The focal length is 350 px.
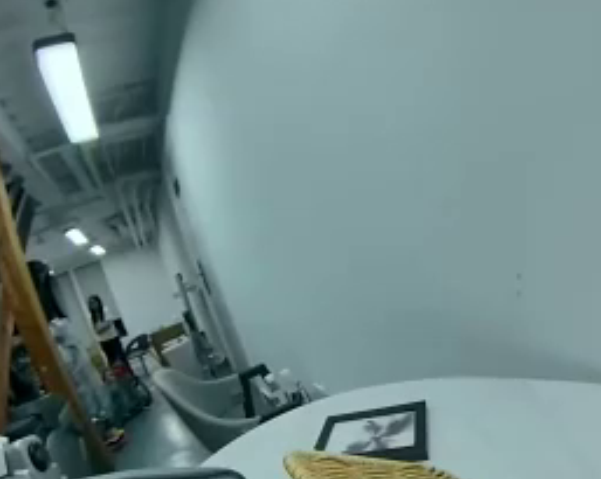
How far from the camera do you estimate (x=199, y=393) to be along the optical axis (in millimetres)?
1164

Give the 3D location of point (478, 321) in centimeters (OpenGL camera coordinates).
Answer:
(31.0, -13.6, -55.5)

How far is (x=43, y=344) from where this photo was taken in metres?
2.12

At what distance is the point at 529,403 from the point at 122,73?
3204mm

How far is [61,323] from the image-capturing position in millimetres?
2747

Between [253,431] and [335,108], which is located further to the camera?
[335,108]

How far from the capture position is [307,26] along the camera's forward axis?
0.81 metres

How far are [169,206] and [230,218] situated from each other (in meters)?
2.36

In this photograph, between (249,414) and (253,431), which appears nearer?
(253,431)

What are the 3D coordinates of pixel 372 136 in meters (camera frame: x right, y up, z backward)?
(0.141, 0.210, -0.706)

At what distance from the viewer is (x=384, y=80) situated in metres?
0.64

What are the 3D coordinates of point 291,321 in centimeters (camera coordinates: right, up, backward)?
(-4.3, -33.6, -143.8)

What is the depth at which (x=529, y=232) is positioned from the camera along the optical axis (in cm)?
43.8

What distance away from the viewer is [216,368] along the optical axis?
3.86 meters

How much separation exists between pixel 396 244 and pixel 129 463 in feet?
8.97

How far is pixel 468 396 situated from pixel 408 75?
536 mm

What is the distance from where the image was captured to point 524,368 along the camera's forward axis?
1.556 ft

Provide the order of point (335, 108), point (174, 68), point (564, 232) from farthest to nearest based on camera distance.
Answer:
point (174, 68)
point (335, 108)
point (564, 232)

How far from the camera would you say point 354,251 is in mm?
871

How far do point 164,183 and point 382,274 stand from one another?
355.0 cm

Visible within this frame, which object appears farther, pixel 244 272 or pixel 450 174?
pixel 244 272

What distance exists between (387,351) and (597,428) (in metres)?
0.59

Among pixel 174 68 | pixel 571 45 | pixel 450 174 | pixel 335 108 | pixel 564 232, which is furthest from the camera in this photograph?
pixel 174 68
